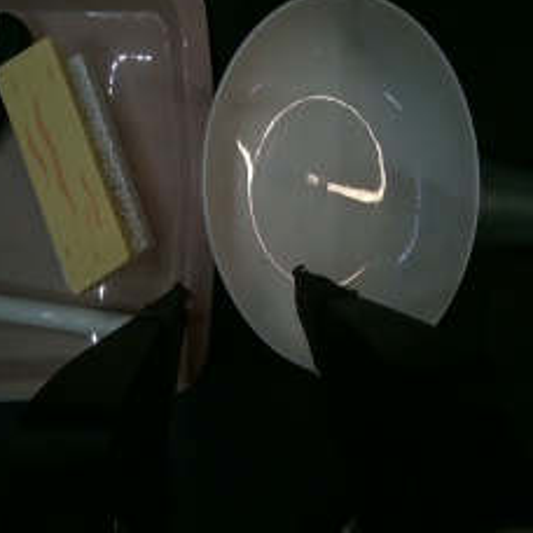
Query: To tow the yellow sponge toward the nearer side edge of the picture, do you pull it left?
A) no B) yes
Result: B
Query: Which side should I shove the yellow sponge from, right or left, so it slides out of the frame across the closer side edge?
A) right B) left
Result: A
